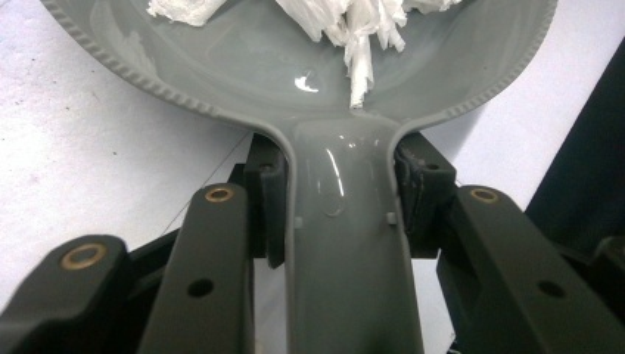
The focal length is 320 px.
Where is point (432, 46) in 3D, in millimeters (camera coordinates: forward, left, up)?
(117, -45, 48)

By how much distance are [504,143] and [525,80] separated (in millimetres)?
32

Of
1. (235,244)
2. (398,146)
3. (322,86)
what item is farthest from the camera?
(322,86)

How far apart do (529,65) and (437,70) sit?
5.8 centimetres

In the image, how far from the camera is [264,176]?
77mm

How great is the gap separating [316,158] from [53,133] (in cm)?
8.6

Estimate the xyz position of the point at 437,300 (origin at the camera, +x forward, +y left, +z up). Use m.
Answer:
(0.112, -0.044, -0.044)

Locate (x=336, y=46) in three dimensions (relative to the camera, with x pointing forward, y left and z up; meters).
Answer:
(0.113, -0.009, 0.046)

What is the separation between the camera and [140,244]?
0.10 meters

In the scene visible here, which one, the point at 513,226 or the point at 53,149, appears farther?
the point at 53,149

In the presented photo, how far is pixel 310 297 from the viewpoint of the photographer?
0.08 meters

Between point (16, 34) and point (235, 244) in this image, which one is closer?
point (235, 244)

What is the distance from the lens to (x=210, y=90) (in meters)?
0.10

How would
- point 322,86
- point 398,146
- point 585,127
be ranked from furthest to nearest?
point 585,127 → point 322,86 → point 398,146

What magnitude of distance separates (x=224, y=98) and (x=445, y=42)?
83 millimetres

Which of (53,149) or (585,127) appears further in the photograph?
(585,127)

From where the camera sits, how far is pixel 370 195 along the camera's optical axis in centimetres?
8.6

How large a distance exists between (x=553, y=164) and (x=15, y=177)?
0.20m

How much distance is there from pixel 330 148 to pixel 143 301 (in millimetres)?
59

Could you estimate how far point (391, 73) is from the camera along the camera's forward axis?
0.11 metres

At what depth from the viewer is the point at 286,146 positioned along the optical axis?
0.09 metres

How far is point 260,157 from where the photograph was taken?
0.09 metres

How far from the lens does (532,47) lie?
0.10 meters
